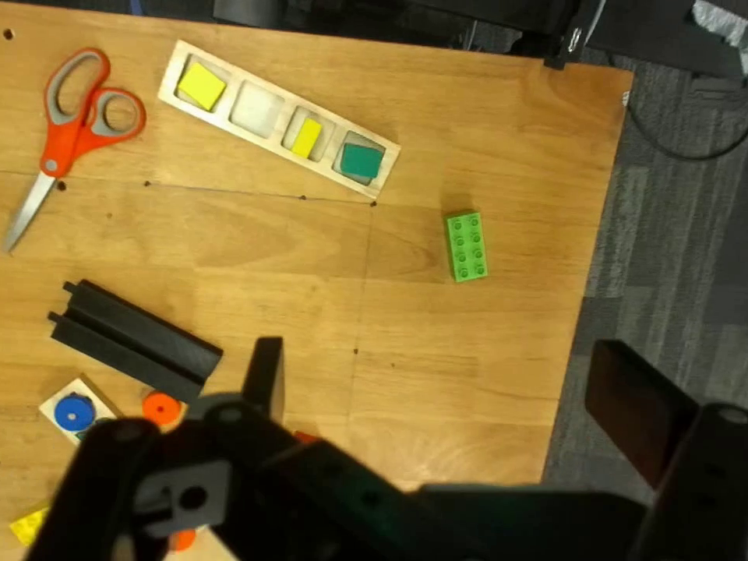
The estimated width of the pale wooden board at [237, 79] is 55 mm.
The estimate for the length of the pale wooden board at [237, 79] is 219 mm.
